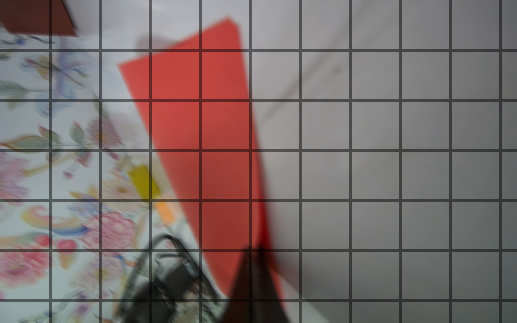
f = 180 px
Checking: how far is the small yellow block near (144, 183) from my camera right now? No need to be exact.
32 cm
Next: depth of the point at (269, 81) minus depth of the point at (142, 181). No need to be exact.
-27 cm
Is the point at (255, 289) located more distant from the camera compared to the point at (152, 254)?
no
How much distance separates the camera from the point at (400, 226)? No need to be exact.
4 cm
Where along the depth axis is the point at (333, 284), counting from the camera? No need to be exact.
6 cm
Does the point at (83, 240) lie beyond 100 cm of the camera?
no
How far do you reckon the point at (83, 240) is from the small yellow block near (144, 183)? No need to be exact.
45 cm
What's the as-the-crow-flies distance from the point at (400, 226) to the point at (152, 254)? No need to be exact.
84 cm
